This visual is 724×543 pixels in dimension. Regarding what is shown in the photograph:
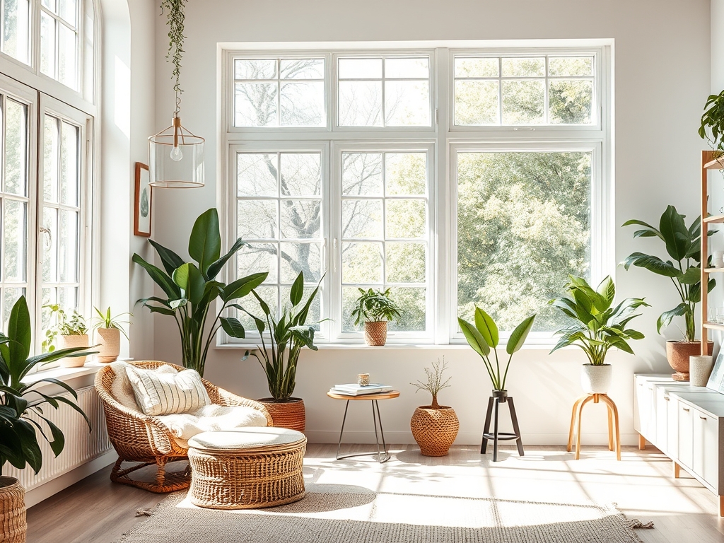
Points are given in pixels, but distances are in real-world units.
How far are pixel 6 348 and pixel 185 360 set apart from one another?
204cm

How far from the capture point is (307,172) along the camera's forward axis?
5.84m

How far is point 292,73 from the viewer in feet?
19.1

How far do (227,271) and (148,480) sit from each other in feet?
5.92

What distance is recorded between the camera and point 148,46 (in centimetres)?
550

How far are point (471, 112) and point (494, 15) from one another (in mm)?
719

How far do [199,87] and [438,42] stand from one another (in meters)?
1.84

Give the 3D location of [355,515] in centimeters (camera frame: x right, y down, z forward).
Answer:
(-3, 123, 378)

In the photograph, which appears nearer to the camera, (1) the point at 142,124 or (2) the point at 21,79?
(2) the point at 21,79

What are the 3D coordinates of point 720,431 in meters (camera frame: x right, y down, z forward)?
(1.77, 0.79, 3.67)

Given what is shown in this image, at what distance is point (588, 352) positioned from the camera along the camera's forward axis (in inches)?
204

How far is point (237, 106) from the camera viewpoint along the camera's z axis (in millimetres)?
5867

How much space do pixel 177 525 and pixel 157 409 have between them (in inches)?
35.4

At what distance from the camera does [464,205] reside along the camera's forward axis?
576 cm

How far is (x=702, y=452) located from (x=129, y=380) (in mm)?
3218

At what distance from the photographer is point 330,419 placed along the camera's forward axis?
5599 millimetres

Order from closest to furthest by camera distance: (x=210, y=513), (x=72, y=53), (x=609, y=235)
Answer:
(x=210, y=513) → (x=72, y=53) → (x=609, y=235)

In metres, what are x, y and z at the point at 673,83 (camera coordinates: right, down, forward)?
(2.29, -1.39, 5.47)

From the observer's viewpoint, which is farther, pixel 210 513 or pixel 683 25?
pixel 683 25

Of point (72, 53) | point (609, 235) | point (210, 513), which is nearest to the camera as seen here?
point (210, 513)

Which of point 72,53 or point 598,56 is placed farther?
point 598,56

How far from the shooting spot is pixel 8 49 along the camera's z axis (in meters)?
3.99

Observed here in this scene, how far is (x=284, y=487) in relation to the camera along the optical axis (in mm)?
3918
